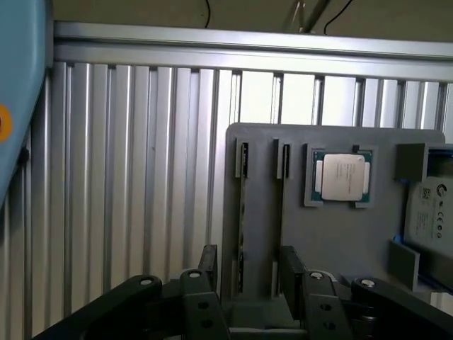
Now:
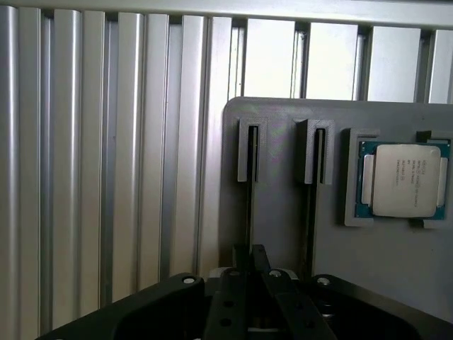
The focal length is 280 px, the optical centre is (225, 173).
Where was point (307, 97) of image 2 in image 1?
[281, 121]
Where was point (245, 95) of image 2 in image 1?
[240, 120]
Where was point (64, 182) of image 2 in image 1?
[120, 177]
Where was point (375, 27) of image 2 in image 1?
[326, 77]
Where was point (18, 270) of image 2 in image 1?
[88, 236]
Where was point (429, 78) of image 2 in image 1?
[362, 110]
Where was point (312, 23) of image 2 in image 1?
[284, 74]
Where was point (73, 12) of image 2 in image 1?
[128, 66]
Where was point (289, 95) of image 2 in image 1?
[270, 120]
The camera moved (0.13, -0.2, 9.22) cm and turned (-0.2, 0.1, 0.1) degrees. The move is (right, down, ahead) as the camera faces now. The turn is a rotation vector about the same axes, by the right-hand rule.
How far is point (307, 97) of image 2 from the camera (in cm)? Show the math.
Match in image 1: (281, 121)
Lens distortion: small
Corrected for the turn = (281, 121) rotated by (0.2, -0.1, -0.1) degrees = (280, 120)
Shift in x = 280 - 307 = -27 px
Pixels from centre = 280 - 225 = 55 px
Depth = (focal length · move right - pixels from centre · move ahead) / shift = (280 · 0.13 - 55 · 9.22) / (-27) = (36.4 - 507.1) / (-27) = -470.7 / (-27) = 17.4 cm
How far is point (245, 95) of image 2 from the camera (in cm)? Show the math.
Match in image 1: (240, 120)
Lens distortion: small
Corrected for the turn = (240, 120) rotated by (0.2, -0.1, -0.1) degrees = (239, 119)
Shift in y = 119 - 95 = 24 px
Pixels from centre = 119 - 173 = -54 px
Depth = (focal length · move down - pixels from centre · move ahead) / shift = (280 · (-0.2) - (-54) · 9.22) / 24 = (-56 - (-497.88)) / 24 = 441.88 / 24 = 18.4 cm
